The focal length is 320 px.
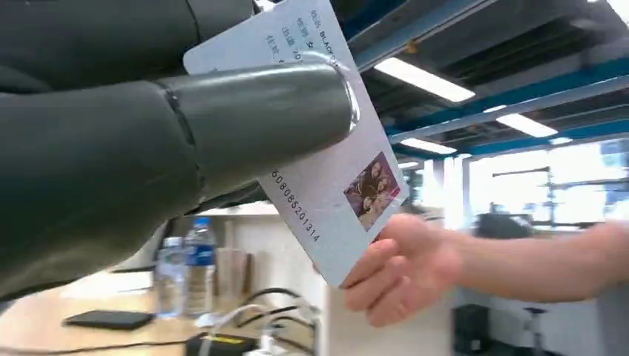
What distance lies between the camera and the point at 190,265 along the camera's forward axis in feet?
2.273

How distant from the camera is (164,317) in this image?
0.678 m
